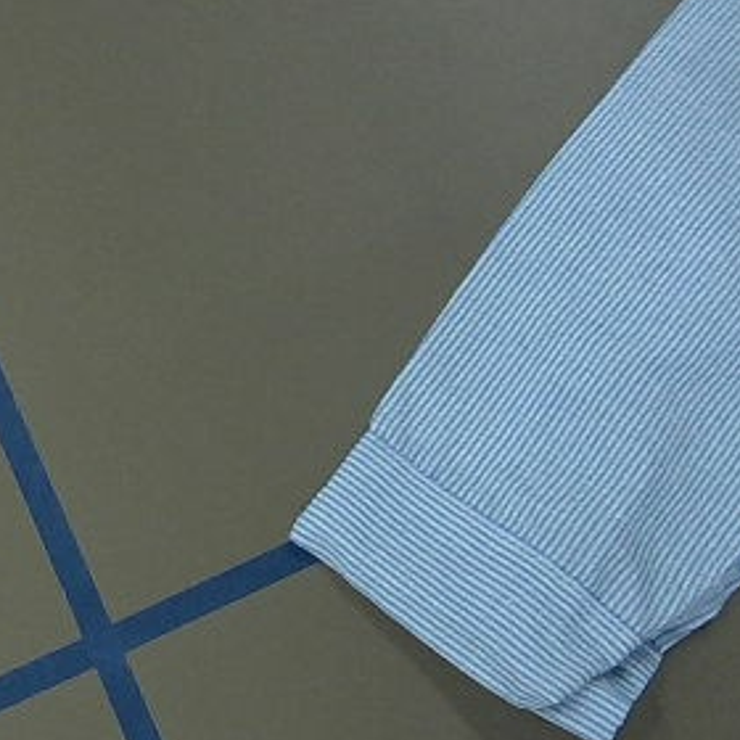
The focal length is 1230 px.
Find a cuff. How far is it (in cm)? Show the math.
Location: (426, 558)
Edge pixels: (329, 482), (629, 707)
Size in pixels = √((629 − 329)² + (707 − 482)²) = 375 px
Physical size ≈ 11.4 cm
Depth = focal length × physical size ÷ size in pixels = 1230 × 11.4 ÷ 375 = 37.4 cm
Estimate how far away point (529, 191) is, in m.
0.421
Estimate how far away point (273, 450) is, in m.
0.403
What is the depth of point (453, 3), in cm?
43.9
